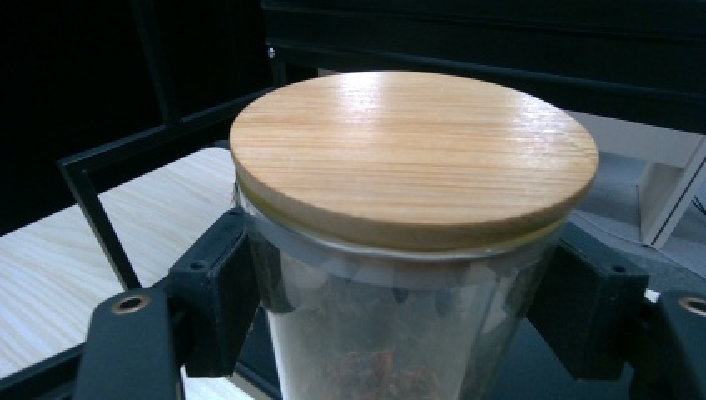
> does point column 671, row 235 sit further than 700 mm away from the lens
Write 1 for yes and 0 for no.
1
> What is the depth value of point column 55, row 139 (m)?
0.840
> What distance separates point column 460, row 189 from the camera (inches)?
1.9
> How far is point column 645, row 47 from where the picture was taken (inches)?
7.9
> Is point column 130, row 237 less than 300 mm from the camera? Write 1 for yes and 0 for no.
0
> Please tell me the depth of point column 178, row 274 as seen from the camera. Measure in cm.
6.5
